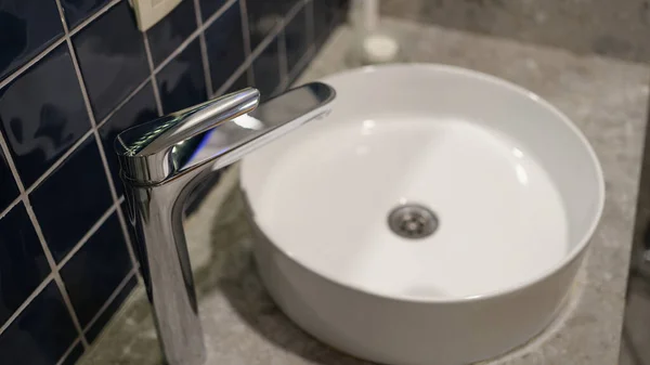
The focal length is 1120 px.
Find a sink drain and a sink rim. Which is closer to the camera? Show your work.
Sink drain: pixel (412, 221), depth ≈ 122.7 cm
Sink rim: pixel (490, 294), depth ≈ 101.9 cm
Comparison: 101.9 < 122.7
Answer: sink rim
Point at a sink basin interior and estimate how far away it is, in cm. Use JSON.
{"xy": [437, 167], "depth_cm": 128.9}
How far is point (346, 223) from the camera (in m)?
1.212
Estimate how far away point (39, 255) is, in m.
1.000
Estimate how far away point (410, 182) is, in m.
1.272
